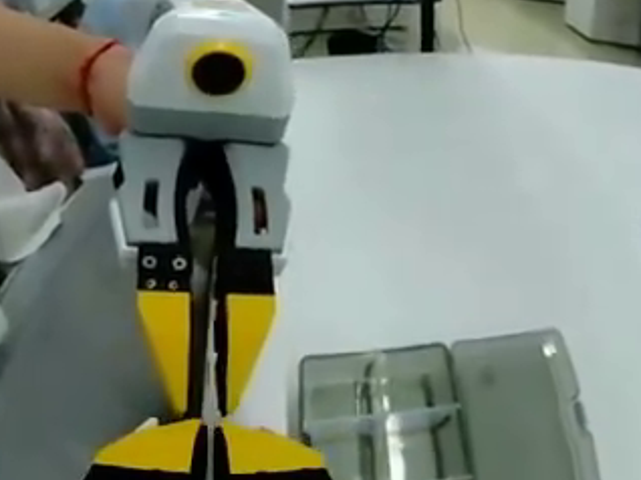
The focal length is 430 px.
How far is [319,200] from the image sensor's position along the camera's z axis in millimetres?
494

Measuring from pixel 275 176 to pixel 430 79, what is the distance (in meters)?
0.61

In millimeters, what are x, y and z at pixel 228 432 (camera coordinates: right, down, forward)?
(-22, 51, 103)

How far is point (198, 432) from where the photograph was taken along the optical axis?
101mm

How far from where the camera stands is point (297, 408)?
327 mm

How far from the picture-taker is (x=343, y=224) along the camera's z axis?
466 mm

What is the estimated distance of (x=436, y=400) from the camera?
0.32 metres

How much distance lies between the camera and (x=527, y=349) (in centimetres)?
32.8

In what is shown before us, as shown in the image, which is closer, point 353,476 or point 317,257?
point 353,476

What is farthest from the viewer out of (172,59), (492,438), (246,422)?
(246,422)

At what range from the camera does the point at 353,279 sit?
416mm

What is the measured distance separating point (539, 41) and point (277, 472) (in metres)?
3.66

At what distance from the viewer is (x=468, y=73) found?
0.73 m

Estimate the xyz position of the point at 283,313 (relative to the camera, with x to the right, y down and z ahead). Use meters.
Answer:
(-0.033, 0.068, 0.389)

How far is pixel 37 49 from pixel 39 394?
9.12 inches

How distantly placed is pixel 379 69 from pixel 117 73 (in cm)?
60.6

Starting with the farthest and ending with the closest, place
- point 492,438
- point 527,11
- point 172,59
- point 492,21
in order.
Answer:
point 527,11 > point 492,21 > point 492,438 > point 172,59

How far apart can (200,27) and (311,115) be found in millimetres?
487

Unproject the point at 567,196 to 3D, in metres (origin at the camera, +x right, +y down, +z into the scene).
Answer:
(0.334, -0.053, 0.497)

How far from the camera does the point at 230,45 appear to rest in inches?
5.99

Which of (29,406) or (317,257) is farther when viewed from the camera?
(317,257)

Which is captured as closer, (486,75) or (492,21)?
(486,75)

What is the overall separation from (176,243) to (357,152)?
1.377ft
